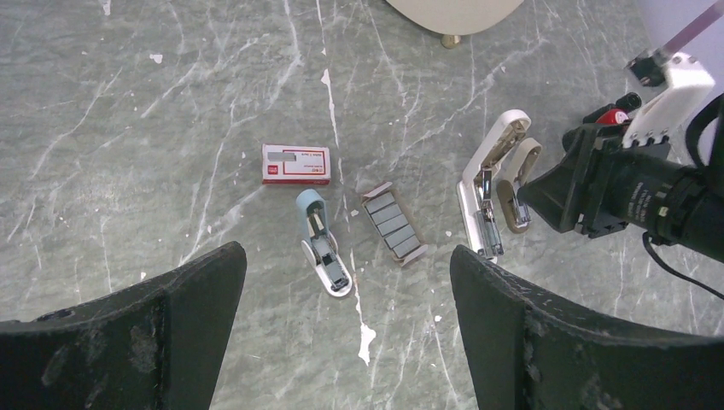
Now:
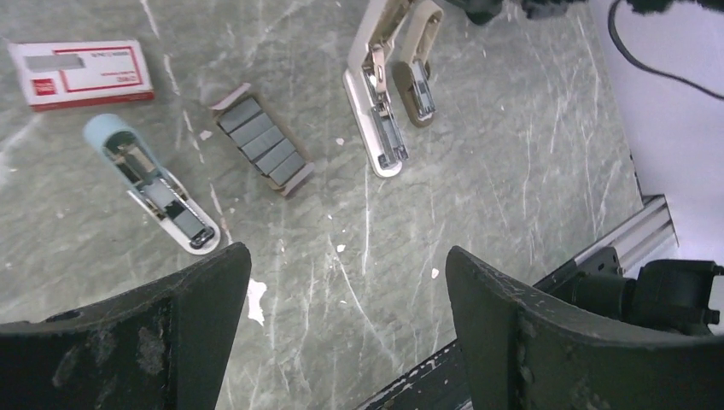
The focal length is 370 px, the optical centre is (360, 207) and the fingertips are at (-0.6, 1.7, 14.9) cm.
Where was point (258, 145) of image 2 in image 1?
[389, 225]
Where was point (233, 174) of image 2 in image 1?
[367, 244]
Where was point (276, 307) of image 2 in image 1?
[380, 353]
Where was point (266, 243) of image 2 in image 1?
[381, 300]
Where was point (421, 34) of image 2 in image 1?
[523, 161]
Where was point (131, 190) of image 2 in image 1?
[305, 240]
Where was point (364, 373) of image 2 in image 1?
out of view
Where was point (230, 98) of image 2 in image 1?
[376, 190]
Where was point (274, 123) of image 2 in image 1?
[402, 212]
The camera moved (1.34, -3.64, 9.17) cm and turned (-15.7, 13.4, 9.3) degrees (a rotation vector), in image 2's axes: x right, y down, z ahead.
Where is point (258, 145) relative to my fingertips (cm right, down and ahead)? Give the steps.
In image 1: (389, 225)
Lens distortion: small
Without the rotation = (389, 225) rotated by (15.7, -13.4, -9.3) degrees = (296, 124)
Parallax in x = 296 − 258 = 38 px
Pixels from centre = 296 − 360 = -64 px
Depth = (focal length × move right − pixels from centre × move ahead) / parallax = (370 × 1.34 − (-64) × 9.17) / 38 = (495.8 − (-586.88)) / 38 = 1082.68 / 38 = 28.5 cm
Right of the camera = (x − centre x) × depth / focal length = (258 − 360) × 28.5 / 370 = -7.9 cm
Down from the camera = (y − centre y) × depth / focal length = (145 − 207) × 28.5 / 370 = -4.8 cm
Offset = (right, down, depth) − fingertips = (-7.9, -4.8, 28.5) − (-0.6, 1.7, 14.9) = (-7.3, -6.5, 13.6) cm
Would the fingertips close on that exact spot? no
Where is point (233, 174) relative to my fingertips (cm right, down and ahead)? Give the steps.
In image 1: (367, 244)
Lens distortion: small
Without the rotation = (367, 244) rotated by (15.7, -13.4, -9.3) degrees = (276, 147)
Parallax in x = 276 − 233 = 43 px
Pixels from centre = 276 − 360 = -84 px
Depth = (focal length × move right − pixels from centre × move ahead) / parallax = (370 × 1.34 − (-84) × 9.17) / 43 = (495.8 − (-770.28)) / 43 = 1266.08 / 43 = 29.4 cm
Right of the camera = (x − centre x) × depth / focal length = (233 − 360) × 29.4 / 370 = -10.1 cm
Down from the camera = (y − centre y) × depth / focal length = (174 − 207) × 29.4 / 370 = -2.6 cm
Offset = (right, down, depth) − fingertips = (-10.1, -2.6, 29.4) − (-0.6, 1.7, 14.9) = (-9.5, -4.3, 14.5) cm
Would the fingertips close on that exact spot? no
